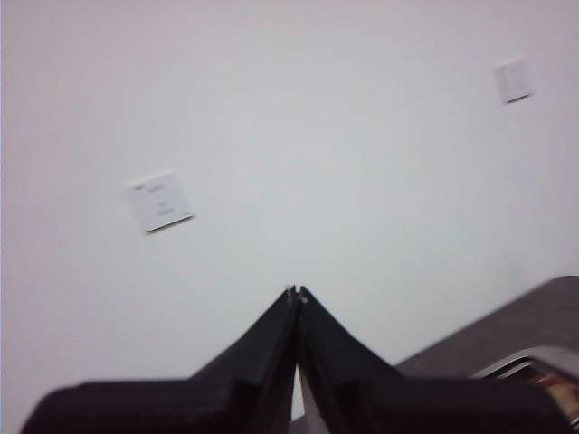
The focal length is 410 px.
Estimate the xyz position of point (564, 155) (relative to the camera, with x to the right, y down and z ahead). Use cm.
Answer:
(68.1, -15.7, 105.1)

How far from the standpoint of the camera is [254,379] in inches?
3.07

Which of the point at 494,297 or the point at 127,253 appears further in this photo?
the point at 494,297

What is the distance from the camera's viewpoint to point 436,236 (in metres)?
0.961

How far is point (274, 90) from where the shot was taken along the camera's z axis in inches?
32.08

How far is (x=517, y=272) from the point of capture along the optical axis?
1.053 m

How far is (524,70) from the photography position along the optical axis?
979 mm

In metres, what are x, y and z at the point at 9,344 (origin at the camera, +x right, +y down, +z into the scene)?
(-0.493, 0.219, 0.707)

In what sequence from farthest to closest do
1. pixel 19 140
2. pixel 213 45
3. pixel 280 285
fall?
pixel 280 285
pixel 213 45
pixel 19 140

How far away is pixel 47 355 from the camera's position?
72.4cm

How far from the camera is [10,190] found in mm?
695

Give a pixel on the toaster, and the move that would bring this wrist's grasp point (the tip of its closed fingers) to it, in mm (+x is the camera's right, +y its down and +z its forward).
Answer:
[533,366], offset (298, 161, 386)

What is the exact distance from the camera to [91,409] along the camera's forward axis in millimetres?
53

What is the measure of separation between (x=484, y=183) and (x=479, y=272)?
8.56 inches

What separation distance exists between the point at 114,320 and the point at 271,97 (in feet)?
1.694

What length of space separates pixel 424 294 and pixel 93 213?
0.725 meters

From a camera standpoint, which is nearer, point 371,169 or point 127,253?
point 127,253

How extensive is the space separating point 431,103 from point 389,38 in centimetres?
17.0
